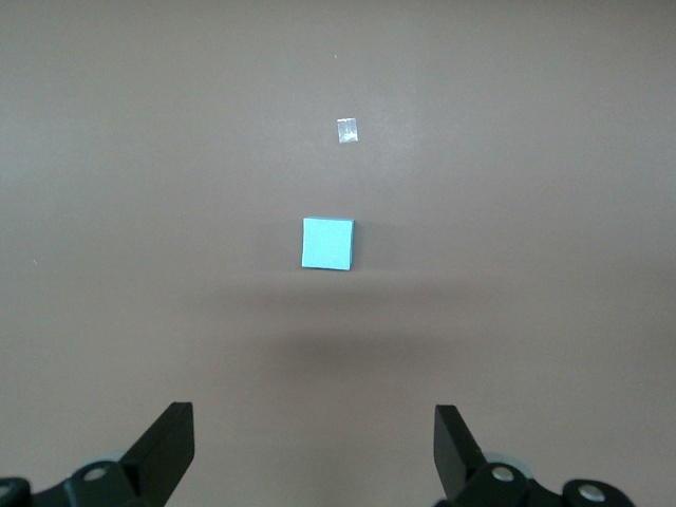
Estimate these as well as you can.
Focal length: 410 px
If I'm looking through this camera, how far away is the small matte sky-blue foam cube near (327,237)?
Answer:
20 inches.
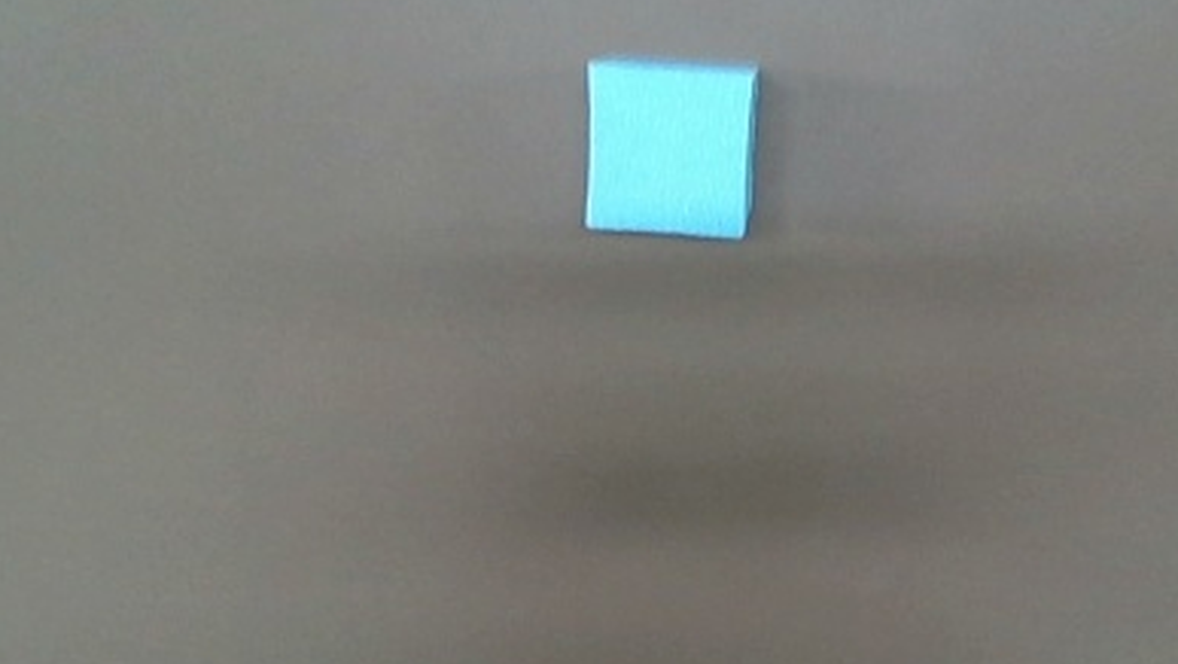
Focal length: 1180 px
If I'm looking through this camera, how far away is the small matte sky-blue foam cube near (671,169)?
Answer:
18 inches.
